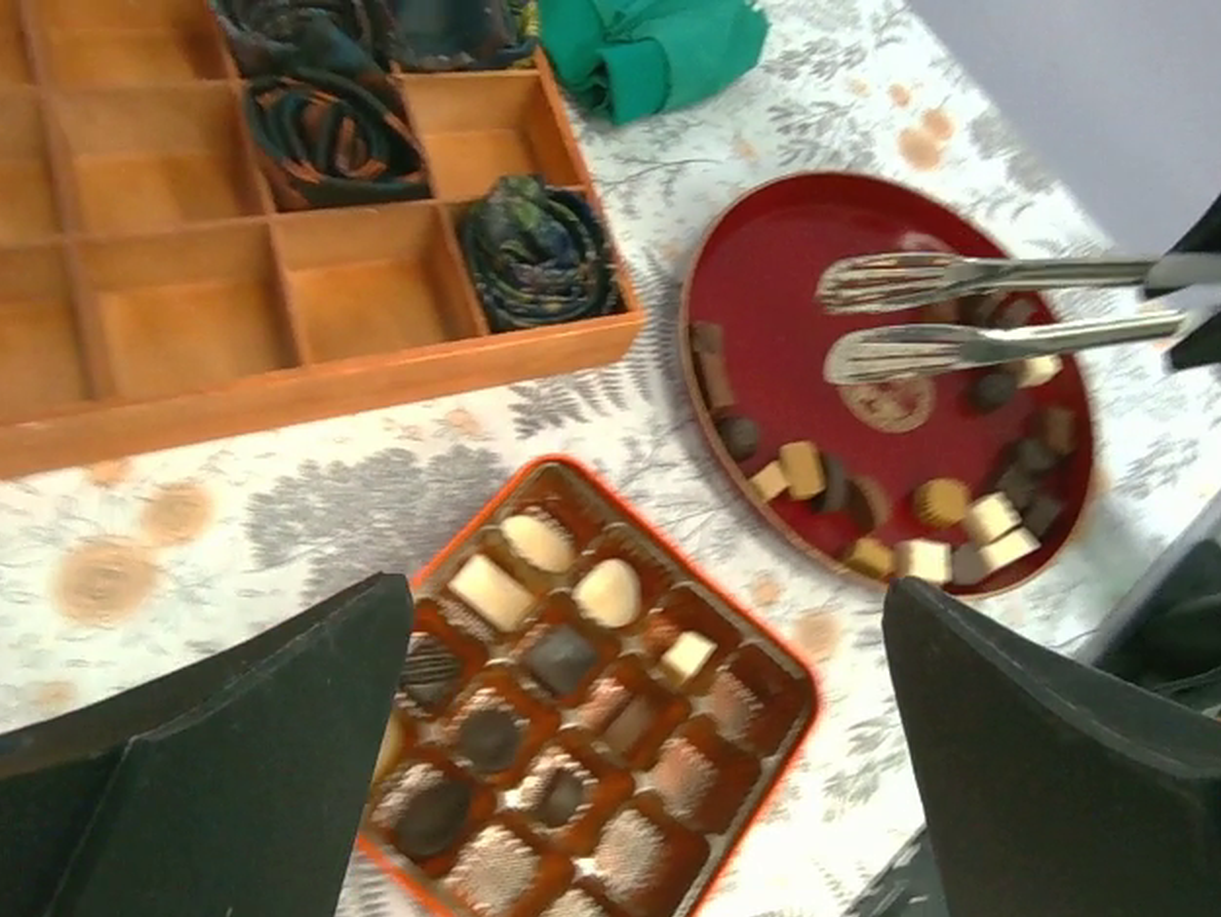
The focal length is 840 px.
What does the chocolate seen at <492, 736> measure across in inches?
1.1
